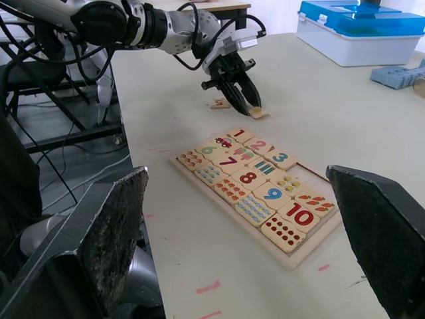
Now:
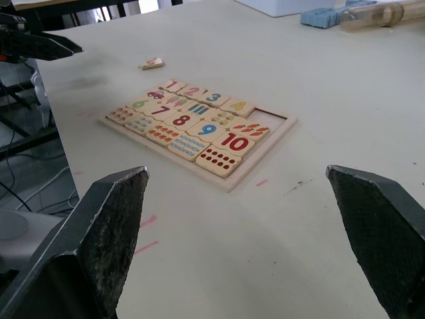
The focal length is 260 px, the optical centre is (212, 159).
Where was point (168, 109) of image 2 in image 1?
[235, 161]
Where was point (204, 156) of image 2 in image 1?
[270, 225]
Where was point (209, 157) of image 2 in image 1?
[274, 228]
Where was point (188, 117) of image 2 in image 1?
[254, 176]
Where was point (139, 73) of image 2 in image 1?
[207, 112]
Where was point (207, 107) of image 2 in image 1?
[273, 167]
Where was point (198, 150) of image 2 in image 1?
[264, 217]
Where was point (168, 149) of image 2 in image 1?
[235, 209]
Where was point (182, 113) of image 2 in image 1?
[249, 170]
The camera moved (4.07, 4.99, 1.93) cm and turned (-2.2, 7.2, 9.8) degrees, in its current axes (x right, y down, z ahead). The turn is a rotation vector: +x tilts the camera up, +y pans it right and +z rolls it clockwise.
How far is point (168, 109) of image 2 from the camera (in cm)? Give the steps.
In image 1: (235, 161)
Lens distortion: small
Corrected for the turn = (235, 161) rotated by (2.2, -7.2, -9.8) degrees = (202, 150)
Shift in y = 150 - 109 = 41 px
Pixels from centre = 150 - 159 = -9 px
Depth = (focal length * move down - pixels from centre * move ahead) / shift = (260 * 4.99 - (-9) * 1.93) / 41 = (1297.4 - (-17.37)) / 41 = 1314.77 / 41 = 32.1 cm
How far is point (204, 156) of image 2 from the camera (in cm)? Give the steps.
In image 1: (270, 225)
Lens distortion: small
Corrected for the turn = (270, 225) rotated by (2.2, -7.2, -9.8) degrees = (245, 205)
Shift in y = 205 - 156 = 49 px
Pixels from centre = 205 - 159 = 46 px
Depth = (focal length * move down - pixels from centre * move ahead) / shift = (260 * 4.99 - 46 * 1.93) / 49 = (1297.4 - 88.78) / 49 = 1208.62 / 49 = 24.7 cm
